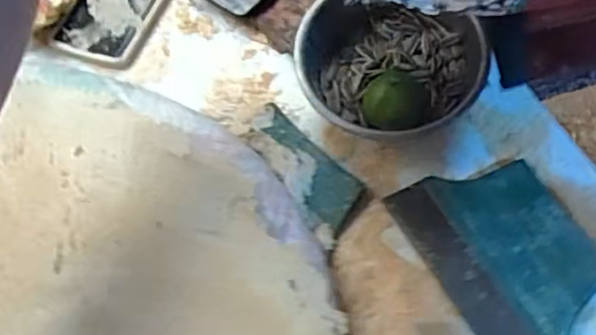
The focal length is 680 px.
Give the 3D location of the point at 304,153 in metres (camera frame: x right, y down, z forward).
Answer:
(0.008, -0.013, 0.609)

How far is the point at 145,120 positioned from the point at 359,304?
242 mm

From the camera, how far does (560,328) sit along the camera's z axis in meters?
0.514

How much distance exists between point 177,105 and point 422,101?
217 mm

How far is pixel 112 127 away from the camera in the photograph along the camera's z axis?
0.620 m

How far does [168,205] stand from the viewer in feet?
1.943

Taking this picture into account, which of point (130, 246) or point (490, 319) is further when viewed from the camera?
point (130, 246)

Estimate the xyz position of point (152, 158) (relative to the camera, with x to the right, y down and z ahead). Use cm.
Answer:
(-11.7, -1.0, 60.7)

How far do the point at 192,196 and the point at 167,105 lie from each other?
0.092 metres

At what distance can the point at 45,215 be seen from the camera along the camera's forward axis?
0.606 metres

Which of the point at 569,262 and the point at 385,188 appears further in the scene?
the point at 385,188

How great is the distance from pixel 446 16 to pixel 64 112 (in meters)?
0.350

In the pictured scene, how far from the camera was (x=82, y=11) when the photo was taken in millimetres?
692

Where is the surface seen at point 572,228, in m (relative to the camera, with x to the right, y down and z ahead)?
(0.227, 0.051, 0.539)

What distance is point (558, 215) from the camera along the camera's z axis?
0.544 metres

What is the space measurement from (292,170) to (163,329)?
0.159 m

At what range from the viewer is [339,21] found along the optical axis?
63.7 centimetres

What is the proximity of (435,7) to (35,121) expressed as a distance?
1.520 ft

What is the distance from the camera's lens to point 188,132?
0.614 metres

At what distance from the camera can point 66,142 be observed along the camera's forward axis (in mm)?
623
